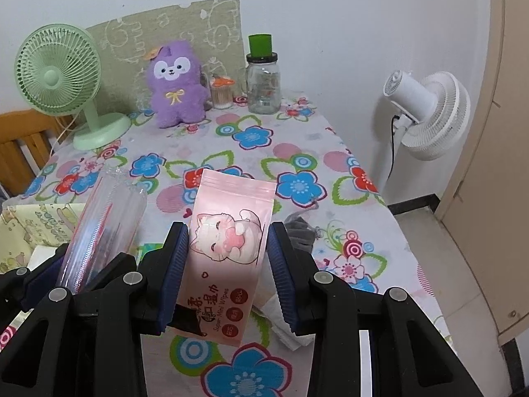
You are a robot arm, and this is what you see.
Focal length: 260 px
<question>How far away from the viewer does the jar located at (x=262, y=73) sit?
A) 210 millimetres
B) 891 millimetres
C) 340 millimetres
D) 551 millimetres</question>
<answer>D) 551 millimetres</answer>
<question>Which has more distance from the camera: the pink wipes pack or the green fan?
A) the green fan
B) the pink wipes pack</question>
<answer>A) the green fan</answer>
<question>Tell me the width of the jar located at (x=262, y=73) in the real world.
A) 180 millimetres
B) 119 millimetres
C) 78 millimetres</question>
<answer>C) 78 millimetres</answer>
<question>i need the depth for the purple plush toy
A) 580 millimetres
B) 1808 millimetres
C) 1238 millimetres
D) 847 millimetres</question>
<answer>A) 580 millimetres</answer>
